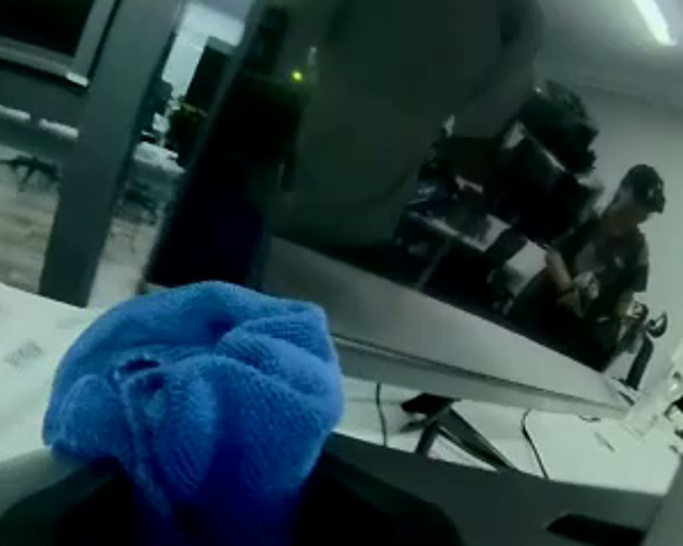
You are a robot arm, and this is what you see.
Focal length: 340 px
[request] Estimate the camera's range to the crumpled blue cloth at pixel (199, 407). [centimetres]
[reply] 6.7 cm
[request] How far does the crumpled blue cloth at pixel (199, 407) sit from the surface at (204, 428) (centimetres)?
[reply] 0.5 cm
[request] what is distance of the surface at (270, 538) to the camera
[centimetres]
[reply] 7.4 cm
[request] What is the true 3D distance from the surface at (113, 423) to the surface at (131, 416) (centimetres)?
[reply] 0.5 cm
[request] If I'm looking through this camera, how far away is the surface at (149, 444) (centimetres)?
[reply] 6.4 cm
